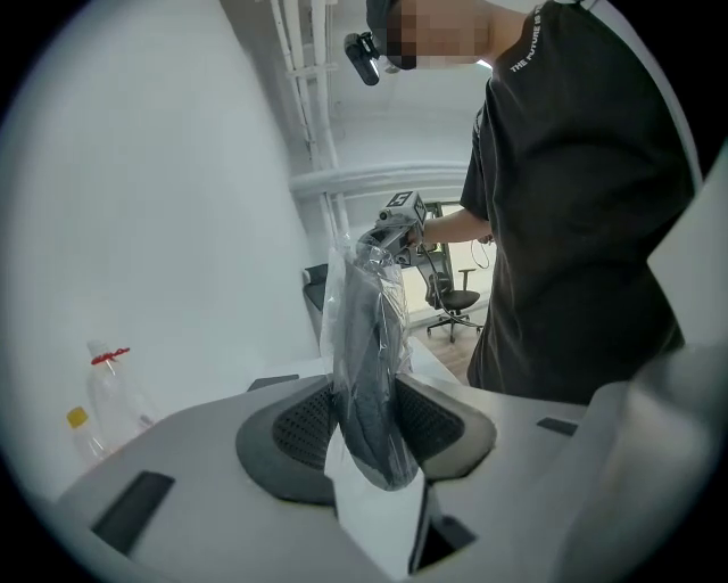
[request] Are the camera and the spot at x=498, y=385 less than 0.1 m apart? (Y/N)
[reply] N
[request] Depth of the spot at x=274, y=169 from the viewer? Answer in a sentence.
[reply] The picture puts the spot at x=274, y=169 at a depth of 1.09 m.
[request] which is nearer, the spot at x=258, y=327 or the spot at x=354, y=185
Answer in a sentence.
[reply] In the comparison between the spot at x=258, y=327 and the spot at x=354, y=185, the closer to the camera is the spot at x=258, y=327.
